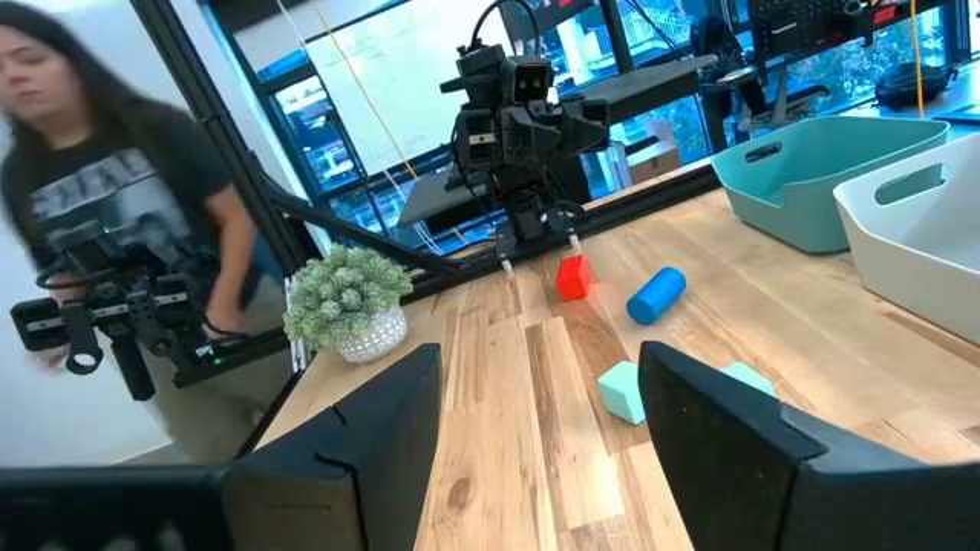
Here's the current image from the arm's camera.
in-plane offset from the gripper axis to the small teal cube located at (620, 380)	77 mm right; 140 mm down
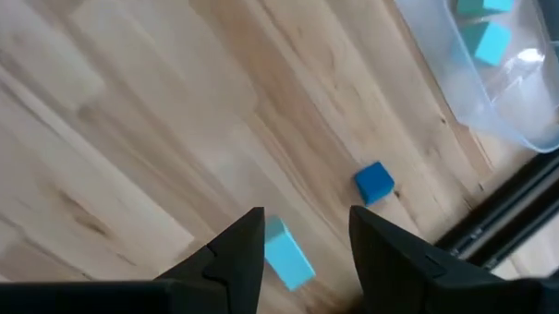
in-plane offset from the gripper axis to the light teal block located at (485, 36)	165 mm right; 72 mm up
